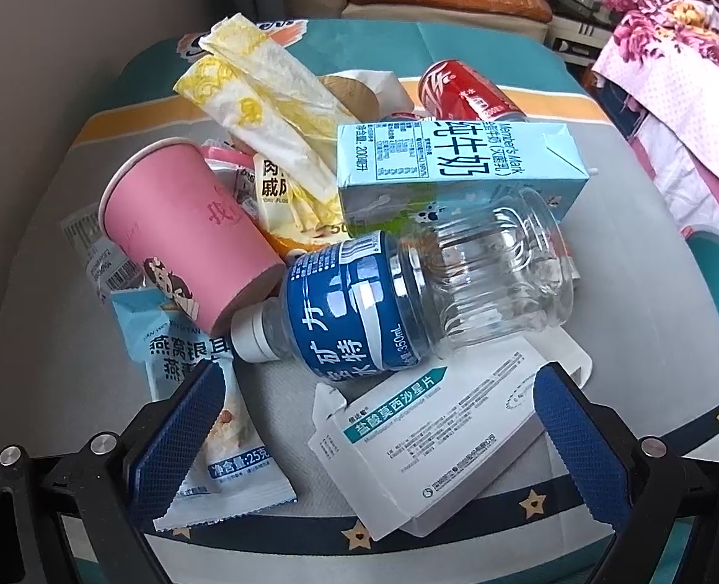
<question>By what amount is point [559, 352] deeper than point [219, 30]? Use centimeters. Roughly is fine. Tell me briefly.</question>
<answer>Approximately 5cm.</answer>
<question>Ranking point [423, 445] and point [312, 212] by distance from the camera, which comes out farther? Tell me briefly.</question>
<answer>Point [312, 212].</answer>
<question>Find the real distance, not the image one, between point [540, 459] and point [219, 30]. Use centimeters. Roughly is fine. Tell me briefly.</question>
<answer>About 28cm apart.</answer>
